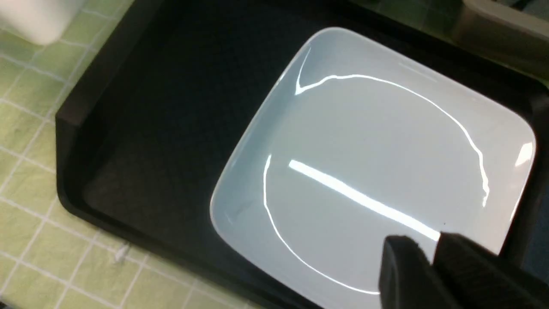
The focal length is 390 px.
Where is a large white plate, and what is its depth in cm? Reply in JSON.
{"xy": [380, 153], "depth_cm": 37.0}
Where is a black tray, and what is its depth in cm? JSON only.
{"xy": [164, 100], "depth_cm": 37.6}
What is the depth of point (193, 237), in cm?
34.4
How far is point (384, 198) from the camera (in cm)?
35.9
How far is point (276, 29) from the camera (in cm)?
40.4
